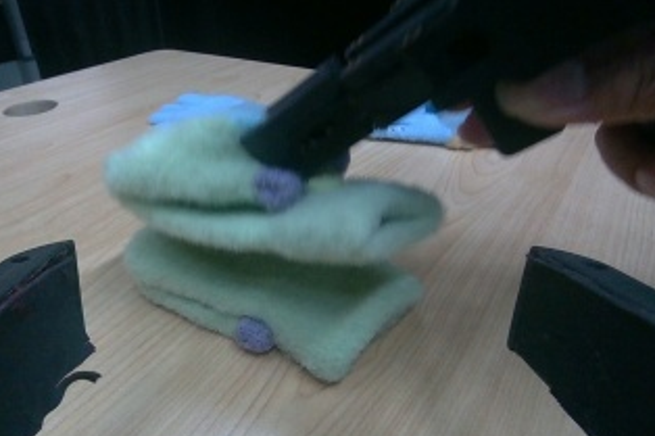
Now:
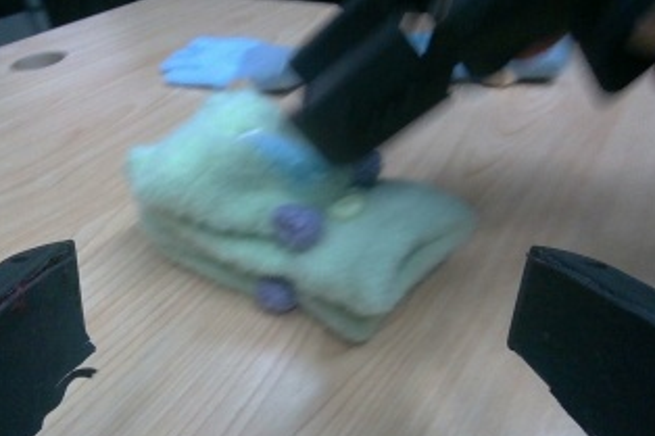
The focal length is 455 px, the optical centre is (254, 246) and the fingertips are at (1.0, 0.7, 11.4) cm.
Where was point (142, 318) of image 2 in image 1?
[125, 356]
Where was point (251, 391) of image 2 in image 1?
[229, 429]
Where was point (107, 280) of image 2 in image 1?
[91, 319]
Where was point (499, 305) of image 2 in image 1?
[464, 352]
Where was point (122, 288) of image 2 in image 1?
[105, 328]
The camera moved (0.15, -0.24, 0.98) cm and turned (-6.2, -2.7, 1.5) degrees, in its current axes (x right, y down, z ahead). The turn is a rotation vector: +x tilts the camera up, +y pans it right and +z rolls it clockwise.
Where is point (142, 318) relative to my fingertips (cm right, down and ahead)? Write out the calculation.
Match in image 1: (125, 356)
Lens distortion: small, but the shift is too small to rely on once the turn is undone
Depth ≈ 16.9 cm
Right of the camera = (x - centre x) · depth / focal length = (142 - 254) · 16.9 / 455 = -4.2 cm
Down from the camera = (y - centre y) · depth / focal length = (318 - 246) · 16.9 / 455 = 2.7 cm
From the fingertips = (right, down, depth) - fingertips = (-4.2, 2.7, 16.9) - (1.0, 0.7, 11.4) = (-5.2, 2.0, 5.5) cm
Between the fingers? no
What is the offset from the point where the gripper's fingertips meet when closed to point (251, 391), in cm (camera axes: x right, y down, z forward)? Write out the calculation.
Match in image 1: (229, 429)
Lens distortion: small
Corrected for the turn = (229, 429) rotated by (6.2, 2.7, -1.5) degrees = (255, 374)
Disparity in y = 374 - 391 = -17 px
Pixels from centre = 374 - 246 = 128 px
Depth = (focal length · move down - pixels from centre · move ahead) / disparity = (455 · (-0.24) - 128 · 0.98) / (-17) = (-109.2 - 125.44) / (-17) = -234.64 / (-17) = 13.8 cm
Right of the camera = (x - centre x) · depth / focal length = (251 - 254) · 13.8 / 455 = -0.1 cm
Down from the camera = (y - centre y) · depth / focal length = (391 - 246) · 13.8 / 455 = 4.4 cm
From the fingertips = (right, down, depth) - fingertips = (-0.1, 4.4, 13.8) - (1.0, 0.7, 11.4) = (-1.1, 3.7, 2.4) cm
Between the fingers? no
